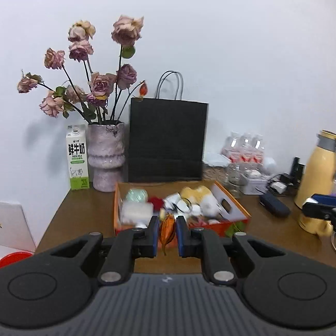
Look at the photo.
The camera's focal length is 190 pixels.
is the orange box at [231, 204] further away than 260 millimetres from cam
yes
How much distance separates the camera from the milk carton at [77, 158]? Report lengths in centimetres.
61.0
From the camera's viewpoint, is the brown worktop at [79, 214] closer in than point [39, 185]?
yes
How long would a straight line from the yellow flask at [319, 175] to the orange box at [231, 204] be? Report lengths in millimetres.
362
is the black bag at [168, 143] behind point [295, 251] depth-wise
yes
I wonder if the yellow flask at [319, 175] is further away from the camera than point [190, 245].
yes
